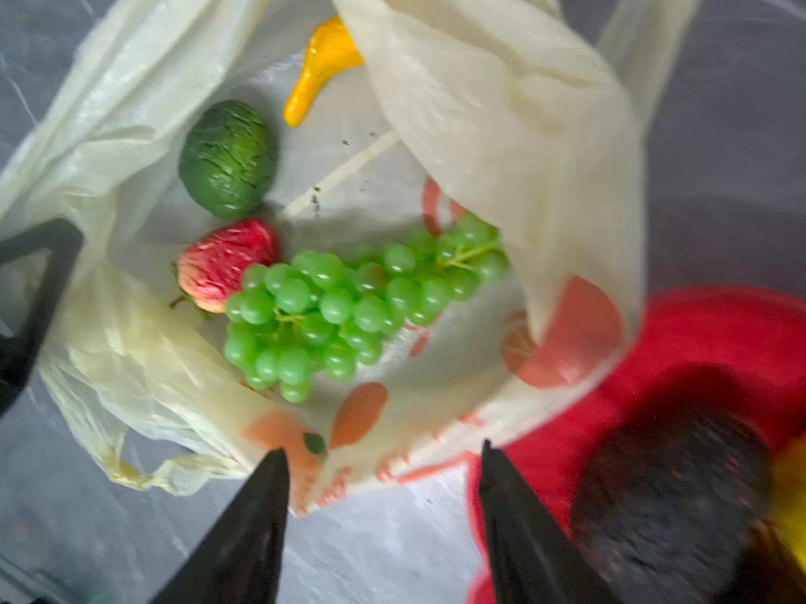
Q: To fix the centring error on the red strawberry @ column 213, row 264, should the camera be rotated right or left?
A: Left
Q: Were the photo printed and hung upside down on a wall, which of the dark wrinkled avocado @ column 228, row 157 or the red strawberry @ column 213, row 264 would be seen nearer the ceiling?
A: The red strawberry
Q: To centre the dark wrinkled avocado in the photo, should the dark wrinkled avocado be slid right or left, as seen from the camera?
A: Right
Q: If the items were numbered upward starting from the bottom of the picture, which of the dark wrinkled avocado or the red strawberry @ column 213, row 264 gets the larger number?
A: The dark wrinkled avocado
